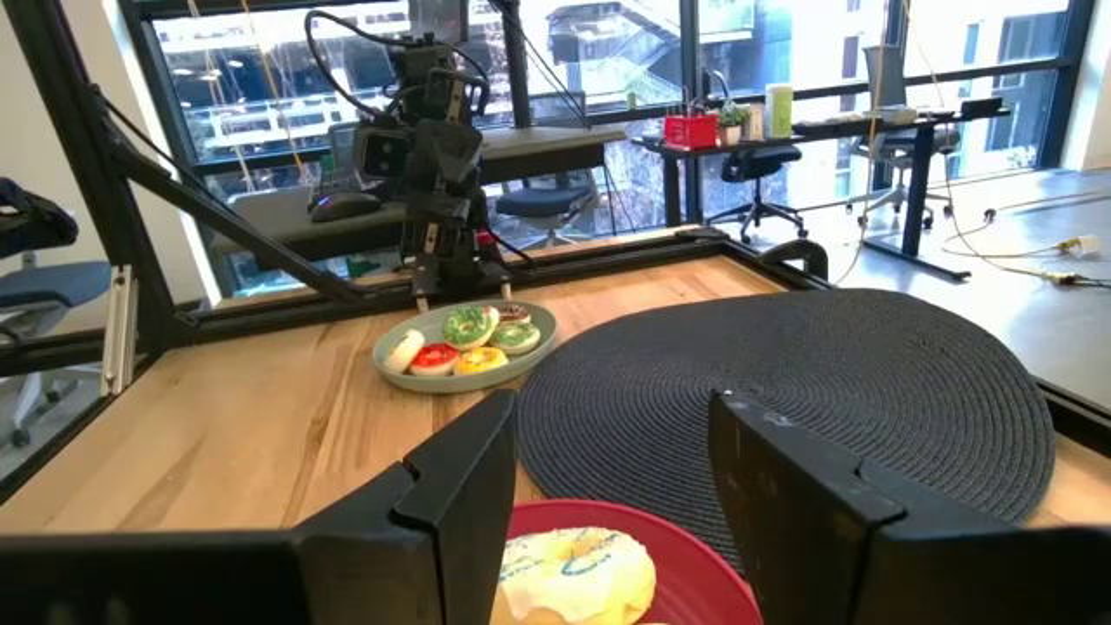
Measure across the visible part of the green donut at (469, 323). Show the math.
Actual span ≈ 5.0 cm
Edge pixels: (441, 328), (492, 328)
Span in pixels = 492 - 441 = 51 px
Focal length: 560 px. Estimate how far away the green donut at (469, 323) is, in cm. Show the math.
Distance = focal length · actual span / span in pixels = 560 · 5.0 / 51 = 54.9 cm
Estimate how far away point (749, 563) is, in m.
0.087
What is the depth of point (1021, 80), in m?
4.100
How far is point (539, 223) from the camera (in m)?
3.053
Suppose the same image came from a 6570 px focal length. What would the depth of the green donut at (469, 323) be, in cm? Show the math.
Distance = focal length · actual span / span in pixels = 6570 · 5.0 / 51 = 644.1 cm
